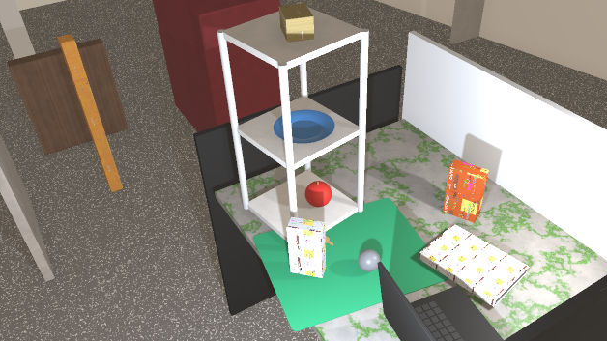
Looking through the camera, the spot at <505, 241> is about 1.46 metres away.
The camera is separated from the plate at <306, 126> by 1.43 metres.
The camera sees the box at <297, 22> at a depth of 1.20 metres.
The z-distance from the camera to the ball at <368, 260> is 1.36 metres.
The camera's distance to the spot at <117, 181> comes out to 2.74 metres.
The depth of the spot at <294, 272> is 1.40 metres.
The camera is separated from the spot at <276, 205> by 1.60 metres.
The 3D distance between the ball at <368, 260> and the box at <297, 22> comes to 0.60 metres.
